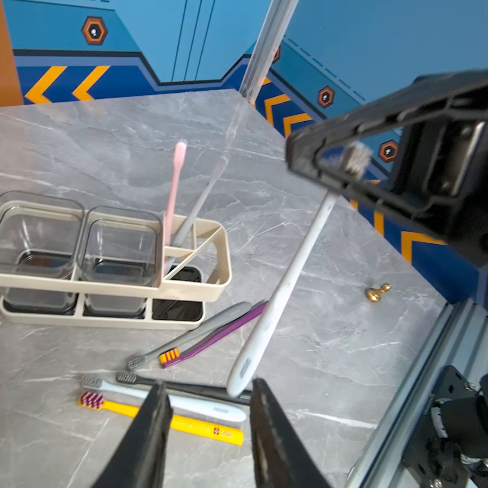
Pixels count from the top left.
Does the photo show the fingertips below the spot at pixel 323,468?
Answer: No.
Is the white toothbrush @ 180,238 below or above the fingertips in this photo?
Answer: The white toothbrush @ 180,238 appears above the fingertips in the photo.
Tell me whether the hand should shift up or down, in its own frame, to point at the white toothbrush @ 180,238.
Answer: It's down in the gripper's frame.
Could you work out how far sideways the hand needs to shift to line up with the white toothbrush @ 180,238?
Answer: Best guess: 1.3 in left.
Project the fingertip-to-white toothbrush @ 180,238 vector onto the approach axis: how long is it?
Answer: The white toothbrush @ 180,238 is 7.9 in ahead.
